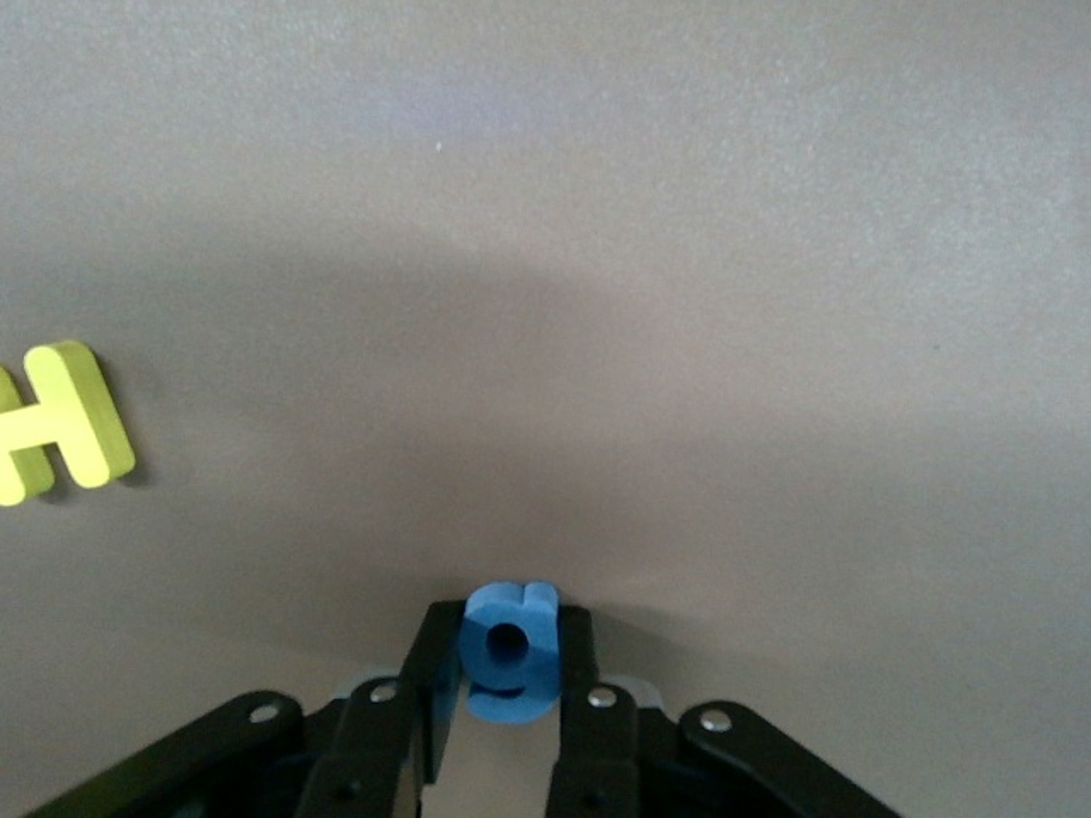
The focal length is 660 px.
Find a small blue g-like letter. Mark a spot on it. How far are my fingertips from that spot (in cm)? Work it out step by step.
Where the fingertips would meet: at (509, 666), depth ≈ 16.4 cm
Small blue g-like letter: at (508, 651), depth ≈ 15.0 cm
Forward = object depth − fingertip depth = 15.0 − 16.4 = -1.4 cm
Right of the fingertips ≈ 0.1 cm
Down from the fingertips ≈ -0.8 cm
Total distance = √(forward² + right² + down²) = √((-1.4)² + 0.1² + (-0.8)²) = 1.6 cm
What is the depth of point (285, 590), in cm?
15.5
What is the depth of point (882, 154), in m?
0.127
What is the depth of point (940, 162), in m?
0.127
